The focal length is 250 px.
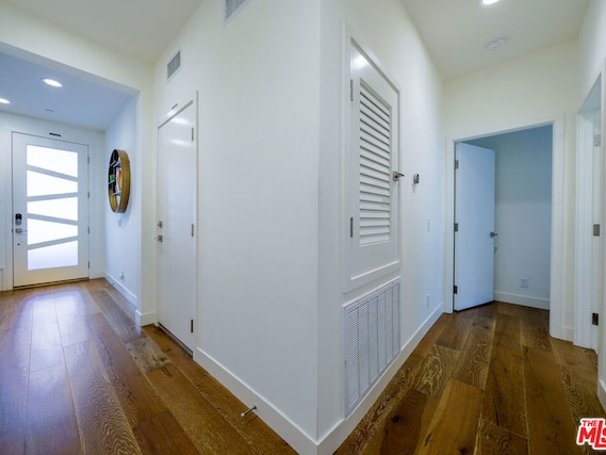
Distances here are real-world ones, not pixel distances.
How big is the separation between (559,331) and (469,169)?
6.09ft

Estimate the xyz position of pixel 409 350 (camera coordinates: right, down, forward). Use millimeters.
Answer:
(868, 1012, 2159)

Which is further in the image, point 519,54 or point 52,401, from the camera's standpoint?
point 519,54

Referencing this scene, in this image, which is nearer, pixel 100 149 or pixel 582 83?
pixel 582 83

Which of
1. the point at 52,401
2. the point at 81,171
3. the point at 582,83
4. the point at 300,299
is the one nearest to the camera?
the point at 300,299

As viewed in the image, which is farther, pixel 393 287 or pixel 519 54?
pixel 519 54

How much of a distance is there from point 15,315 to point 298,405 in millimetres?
3497

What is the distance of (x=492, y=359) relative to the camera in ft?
6.97

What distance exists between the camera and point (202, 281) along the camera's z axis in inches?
74.4

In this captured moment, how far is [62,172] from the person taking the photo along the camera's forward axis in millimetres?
3961

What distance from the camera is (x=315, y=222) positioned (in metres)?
1.16

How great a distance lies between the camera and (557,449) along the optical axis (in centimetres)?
132

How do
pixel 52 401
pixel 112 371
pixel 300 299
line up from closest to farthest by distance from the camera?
pixel 300 299, pixel 52 401, pixel 112 371

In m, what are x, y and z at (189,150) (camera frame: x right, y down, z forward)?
(-0.95, -0.63, 2.04)

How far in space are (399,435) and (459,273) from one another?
231 cm

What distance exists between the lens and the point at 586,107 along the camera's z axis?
2.27 meters

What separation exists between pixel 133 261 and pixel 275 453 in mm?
2816

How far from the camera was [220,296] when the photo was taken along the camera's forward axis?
67.5 inches

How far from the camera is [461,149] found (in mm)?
3165

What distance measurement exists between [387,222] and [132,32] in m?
2.71

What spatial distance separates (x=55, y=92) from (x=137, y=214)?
2005 millimetres

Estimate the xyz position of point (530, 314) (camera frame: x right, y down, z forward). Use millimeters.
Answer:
(2641, 1020, 3145)

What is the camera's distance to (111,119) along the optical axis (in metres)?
3.82
